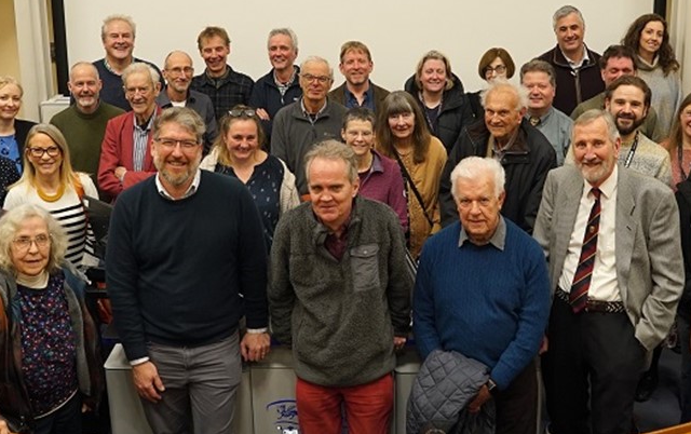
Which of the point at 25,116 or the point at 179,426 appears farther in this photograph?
the point at 25,116

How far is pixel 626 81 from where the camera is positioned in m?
3.85

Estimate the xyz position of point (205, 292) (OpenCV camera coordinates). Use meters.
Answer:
(-0.48, 0.26, 3.01)

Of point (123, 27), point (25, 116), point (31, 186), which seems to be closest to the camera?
point (31, 186)

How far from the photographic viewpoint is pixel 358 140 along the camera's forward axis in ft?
12.7

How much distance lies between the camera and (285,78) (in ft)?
16.9

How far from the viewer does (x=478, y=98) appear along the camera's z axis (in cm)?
502

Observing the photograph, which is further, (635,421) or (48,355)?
(635,421)

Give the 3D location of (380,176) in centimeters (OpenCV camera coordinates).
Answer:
(16, -18, 389)

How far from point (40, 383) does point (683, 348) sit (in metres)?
2.49

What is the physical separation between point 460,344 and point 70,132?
255 cm

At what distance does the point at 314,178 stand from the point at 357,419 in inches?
34.9

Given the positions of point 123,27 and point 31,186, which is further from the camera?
point 123,27

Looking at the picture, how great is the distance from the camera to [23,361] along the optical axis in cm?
294

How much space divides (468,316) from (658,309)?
71 cm

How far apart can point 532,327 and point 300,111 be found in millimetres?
2046

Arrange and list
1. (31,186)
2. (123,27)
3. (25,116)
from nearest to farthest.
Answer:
(31,186)
(123,27)
(25,116)

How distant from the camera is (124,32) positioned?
5.02 m

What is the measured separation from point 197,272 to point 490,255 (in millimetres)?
989

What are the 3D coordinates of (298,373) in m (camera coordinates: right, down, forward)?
(-0.16, 0.55, 3.08)

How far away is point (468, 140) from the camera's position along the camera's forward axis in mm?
3941

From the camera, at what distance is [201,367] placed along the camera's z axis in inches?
122

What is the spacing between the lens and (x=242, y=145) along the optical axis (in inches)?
147
